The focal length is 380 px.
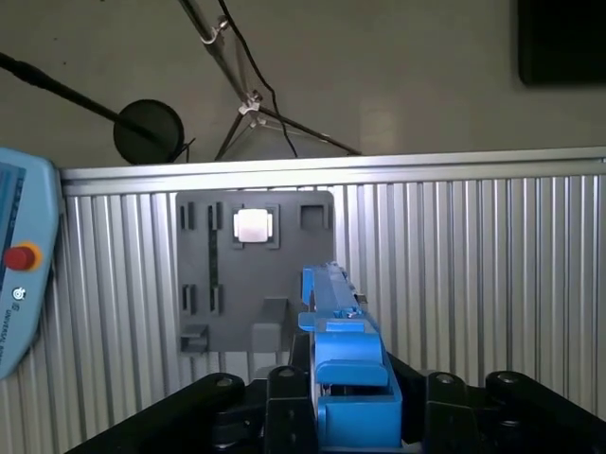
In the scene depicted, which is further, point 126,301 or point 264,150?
point 264,150

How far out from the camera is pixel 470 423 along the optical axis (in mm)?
85

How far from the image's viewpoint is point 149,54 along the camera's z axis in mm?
1268

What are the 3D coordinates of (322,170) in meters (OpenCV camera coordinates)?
(0.026, -0.082, 0.502)

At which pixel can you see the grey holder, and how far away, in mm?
(285, 270), 495 mm

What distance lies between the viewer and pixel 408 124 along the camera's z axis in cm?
129.7

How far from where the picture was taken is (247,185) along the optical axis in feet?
1.641

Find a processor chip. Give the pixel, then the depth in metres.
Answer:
(253, 226), 0.485 metres

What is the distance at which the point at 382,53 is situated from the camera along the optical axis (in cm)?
129.0

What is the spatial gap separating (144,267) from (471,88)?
125.7 centimetres

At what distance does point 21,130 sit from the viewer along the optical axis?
127.6 cm

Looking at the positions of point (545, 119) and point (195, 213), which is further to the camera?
point (545, 119)

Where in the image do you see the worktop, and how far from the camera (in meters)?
(473, 285), 0.509 meters

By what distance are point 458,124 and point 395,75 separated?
0.918 feet

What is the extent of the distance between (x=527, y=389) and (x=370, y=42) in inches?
54.62

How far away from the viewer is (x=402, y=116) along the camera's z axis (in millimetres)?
1296

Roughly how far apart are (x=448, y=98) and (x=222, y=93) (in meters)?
0.779

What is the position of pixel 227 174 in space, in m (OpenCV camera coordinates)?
(-0.100, -0.077, 0.503)

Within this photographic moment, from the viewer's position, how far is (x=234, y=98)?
1.278 m
